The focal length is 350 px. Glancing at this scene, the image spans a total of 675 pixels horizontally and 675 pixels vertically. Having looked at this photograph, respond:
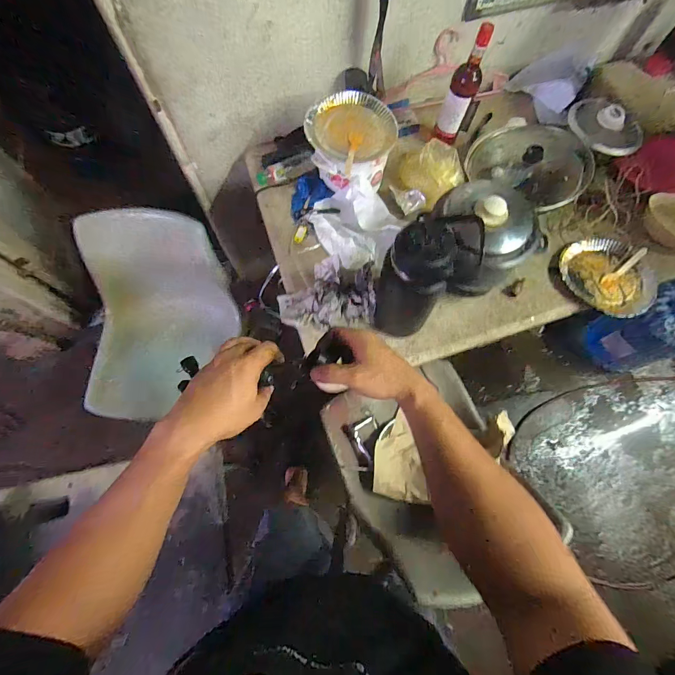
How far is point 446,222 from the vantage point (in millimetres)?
729

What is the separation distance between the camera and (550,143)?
103.2 cm

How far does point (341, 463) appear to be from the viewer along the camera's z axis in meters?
1.030

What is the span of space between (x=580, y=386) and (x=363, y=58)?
1.505 meters

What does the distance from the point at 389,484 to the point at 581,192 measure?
3.037 feet

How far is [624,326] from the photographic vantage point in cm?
136.8

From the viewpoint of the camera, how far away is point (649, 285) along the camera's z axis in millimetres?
853

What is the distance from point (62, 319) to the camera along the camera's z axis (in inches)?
61.87

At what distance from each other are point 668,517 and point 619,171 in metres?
1.295

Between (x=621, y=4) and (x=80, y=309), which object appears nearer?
(x=621, y=4)

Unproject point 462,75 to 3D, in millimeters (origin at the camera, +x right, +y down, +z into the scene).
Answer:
(307, -645, 869)

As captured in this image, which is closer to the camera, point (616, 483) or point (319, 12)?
point (319, 12)

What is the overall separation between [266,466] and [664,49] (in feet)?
6.470

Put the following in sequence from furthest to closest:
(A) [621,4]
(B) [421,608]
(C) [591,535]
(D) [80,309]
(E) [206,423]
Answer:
(D) [80,309] > (C) [591,535] > (A) [621,4] > (B) [421,608] > (E) [206,423]

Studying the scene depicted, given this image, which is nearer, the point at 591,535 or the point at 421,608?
the point at 421,608

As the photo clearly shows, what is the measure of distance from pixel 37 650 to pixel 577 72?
169.4 centimetres

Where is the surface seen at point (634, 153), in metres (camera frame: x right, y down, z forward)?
(0.763, -0.472, 0.906)

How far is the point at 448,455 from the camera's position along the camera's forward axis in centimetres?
38.7

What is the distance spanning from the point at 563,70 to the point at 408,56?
20.86 inches

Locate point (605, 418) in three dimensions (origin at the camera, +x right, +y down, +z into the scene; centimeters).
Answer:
(114.6, 34.8, 151.0)

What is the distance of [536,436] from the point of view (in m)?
1.490

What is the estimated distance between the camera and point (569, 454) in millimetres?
1447

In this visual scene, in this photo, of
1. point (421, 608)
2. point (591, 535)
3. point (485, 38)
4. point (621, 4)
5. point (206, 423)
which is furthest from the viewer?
point (591, 535)
